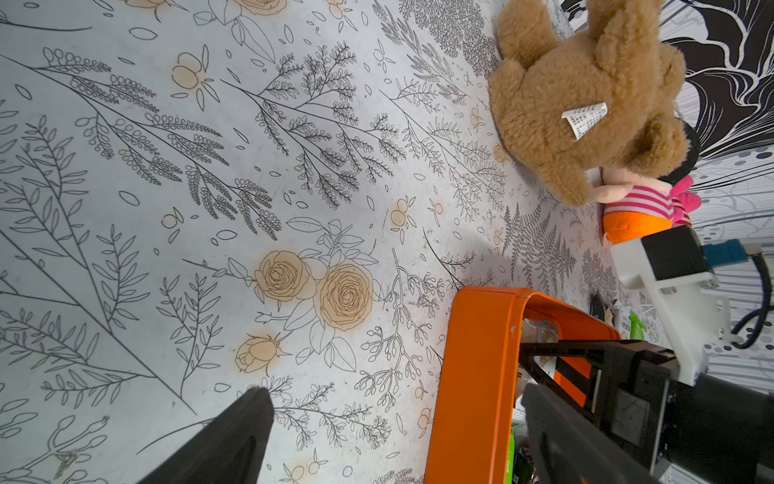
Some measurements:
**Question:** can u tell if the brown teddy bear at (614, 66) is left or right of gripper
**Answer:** right

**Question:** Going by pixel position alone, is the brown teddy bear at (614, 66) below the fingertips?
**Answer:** no

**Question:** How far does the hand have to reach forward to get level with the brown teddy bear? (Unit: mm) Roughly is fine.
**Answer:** 174

